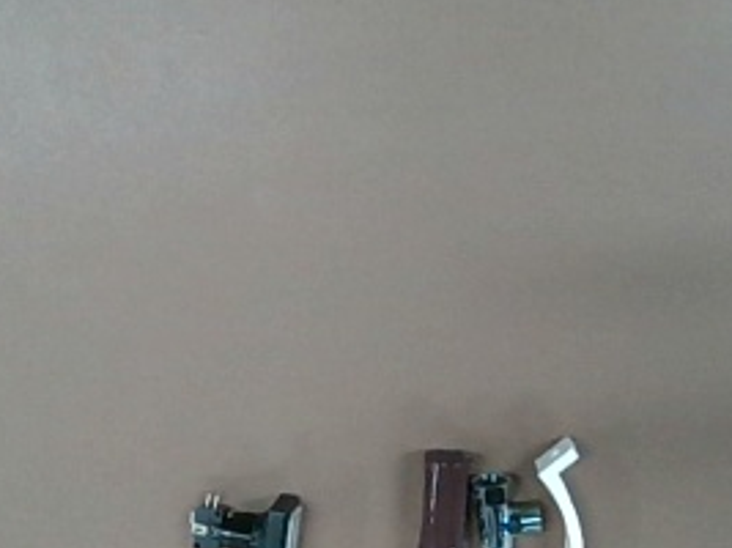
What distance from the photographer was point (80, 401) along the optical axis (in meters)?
0.634

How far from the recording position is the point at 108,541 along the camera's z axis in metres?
0.644

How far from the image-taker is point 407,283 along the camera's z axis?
626 mm

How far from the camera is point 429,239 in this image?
0.623 meters

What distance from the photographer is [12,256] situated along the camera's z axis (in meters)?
0.623

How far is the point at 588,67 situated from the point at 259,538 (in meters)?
0.329

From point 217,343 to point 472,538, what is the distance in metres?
0.195

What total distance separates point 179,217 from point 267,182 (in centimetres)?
5.5

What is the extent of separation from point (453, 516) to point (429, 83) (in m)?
0.249

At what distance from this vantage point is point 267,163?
617mm

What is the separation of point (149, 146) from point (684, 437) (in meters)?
0.358

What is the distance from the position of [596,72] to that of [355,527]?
30.1cm

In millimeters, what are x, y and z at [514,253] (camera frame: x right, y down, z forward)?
(85, -11, 624)

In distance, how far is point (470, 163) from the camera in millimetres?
618

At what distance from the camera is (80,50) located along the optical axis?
0.608 metres

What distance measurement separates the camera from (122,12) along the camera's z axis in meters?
0.606

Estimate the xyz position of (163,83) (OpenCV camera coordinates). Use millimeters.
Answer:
(-115, -107, 611)

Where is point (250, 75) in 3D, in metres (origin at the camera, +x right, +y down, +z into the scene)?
(-0.066, -0.111, 0.611)
